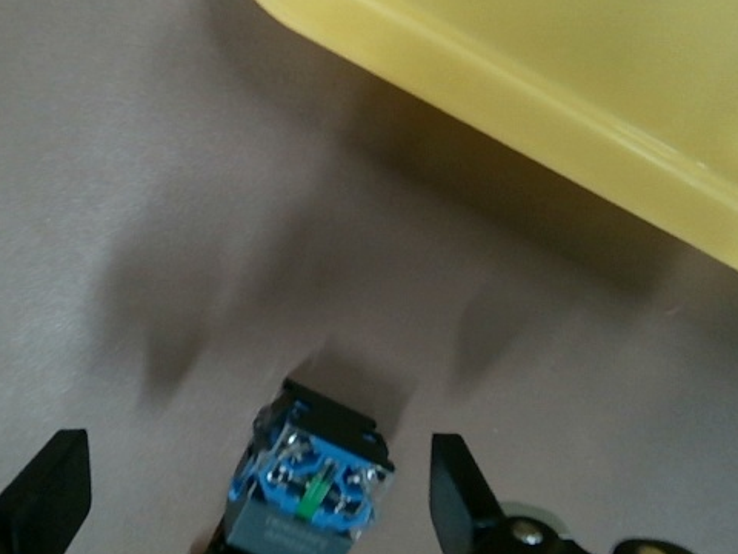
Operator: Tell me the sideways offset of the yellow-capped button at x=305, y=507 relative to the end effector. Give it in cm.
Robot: Right 1.1 centimeters
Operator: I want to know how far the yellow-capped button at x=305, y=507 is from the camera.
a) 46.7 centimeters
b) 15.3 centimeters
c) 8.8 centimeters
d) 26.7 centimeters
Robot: b
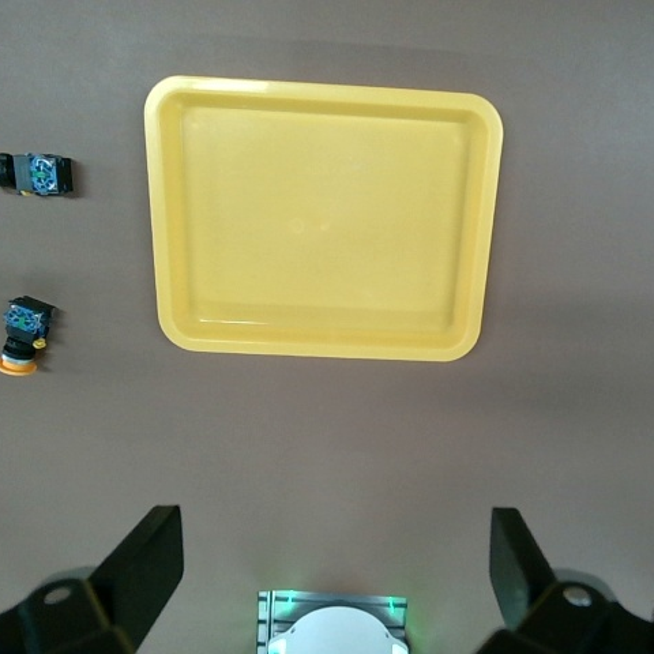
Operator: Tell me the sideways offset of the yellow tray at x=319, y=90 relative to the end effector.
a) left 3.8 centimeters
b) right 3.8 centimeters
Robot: a
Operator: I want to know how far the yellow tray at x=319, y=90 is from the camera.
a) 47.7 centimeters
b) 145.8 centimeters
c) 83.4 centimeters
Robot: a
